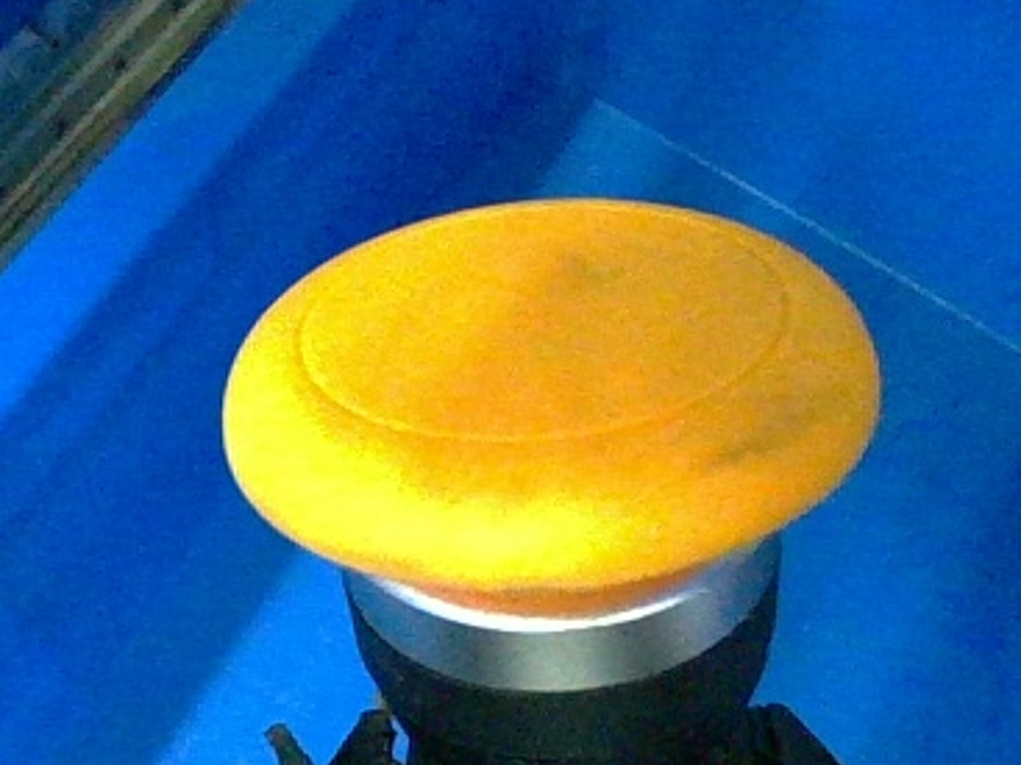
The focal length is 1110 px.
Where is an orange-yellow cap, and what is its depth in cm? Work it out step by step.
Location: (549, 401)
Edges: (223, 406), (877, 406)
Apparent size = 877 - 223 = 654 px
Actual size ~ 4.0 cm
Depth = focal length * actual size / apparent size = 1110 * 4.0 / 654 = 6.8 cm
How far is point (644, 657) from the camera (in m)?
0.069
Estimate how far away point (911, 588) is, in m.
0.377
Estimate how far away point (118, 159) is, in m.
0.193
